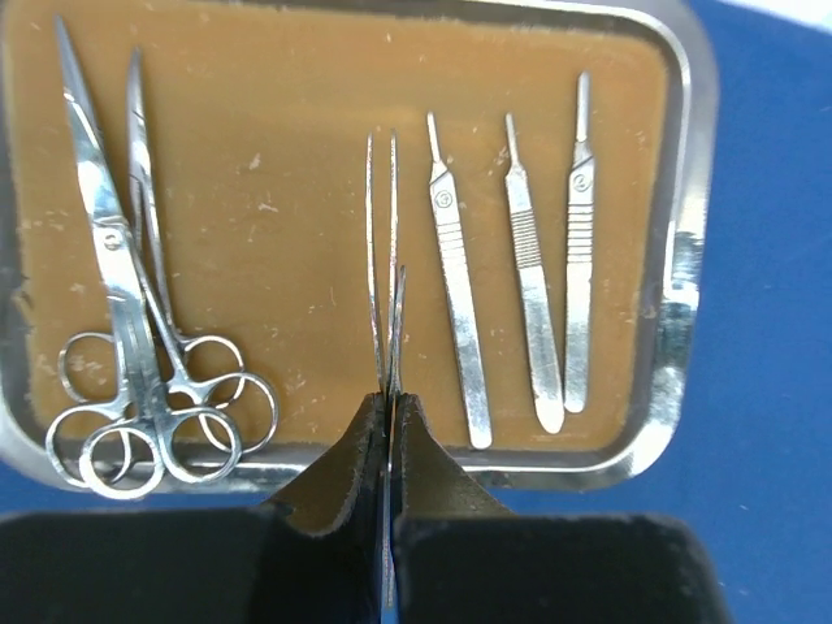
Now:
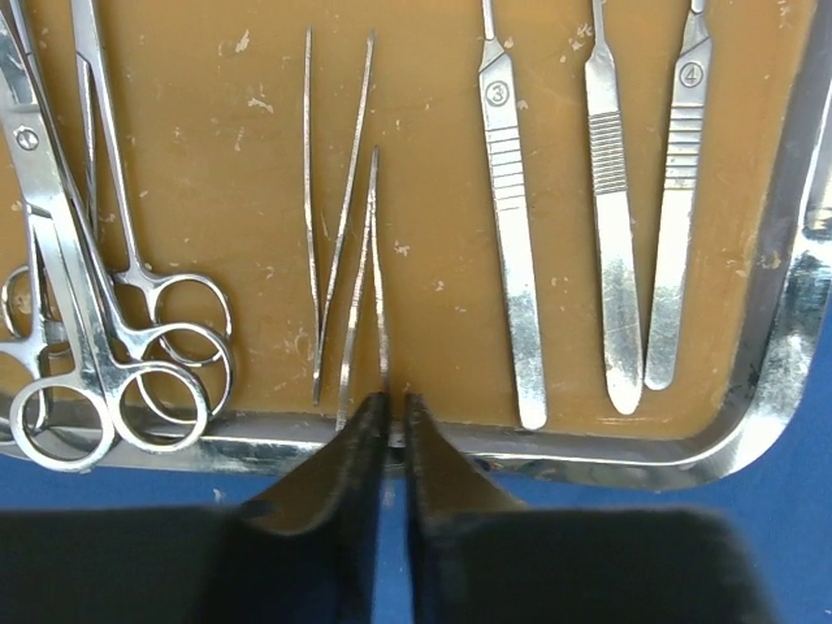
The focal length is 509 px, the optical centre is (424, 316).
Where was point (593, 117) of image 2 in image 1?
[514, 214]
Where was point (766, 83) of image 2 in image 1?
[634, 188]
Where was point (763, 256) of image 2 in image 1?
[644, 309]
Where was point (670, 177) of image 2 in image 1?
[571, 254]
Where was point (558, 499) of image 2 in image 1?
[505, 503]
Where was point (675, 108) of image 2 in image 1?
[571, 206]
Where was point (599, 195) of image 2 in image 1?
[522, 269]
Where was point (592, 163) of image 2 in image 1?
[515, 245]
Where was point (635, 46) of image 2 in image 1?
[540, 163]
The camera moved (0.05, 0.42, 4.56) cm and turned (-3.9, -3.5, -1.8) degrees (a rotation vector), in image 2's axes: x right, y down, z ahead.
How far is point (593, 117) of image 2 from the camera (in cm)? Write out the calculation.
Same point in image 1: (514, 214)
Lens distortion: small
With the camera's turn undone = (514, 214) rotated by (3.9, 3.5, 1.8) degrees = (552, 179)
Disparity in y = 179 - 117 = 62 px
Pixels from centre = 179 - 316 = -137 px
Depth = (focal length * move down - pixels from centre * move ahead) / disparity = (509 * 0.42 - (-137) * 4.56) / 62 = (213.78 - (-624.72)) / 62 = 838.5 / 62 = 13.5 cm
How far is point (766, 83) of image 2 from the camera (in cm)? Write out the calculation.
Same point in image 1: (634, 188)
Lens distortion: small
With the camera's turn undone = (634, 188) rotated by (3.9, 3.5, 1.8) degrees = (681, 154)
Disparity in x = 681 - 766 = -85 px
Pixels from centre = 681 - 424 = 257 px
Depth = (focal length * move right - pixels from centre * move ahead) / disparity = (509 * 0.05 - 257 * 4.56) / (-85) = (25.45 - 1171.92) / (-85) = -1146.47 / (-85) = 13.5 cm
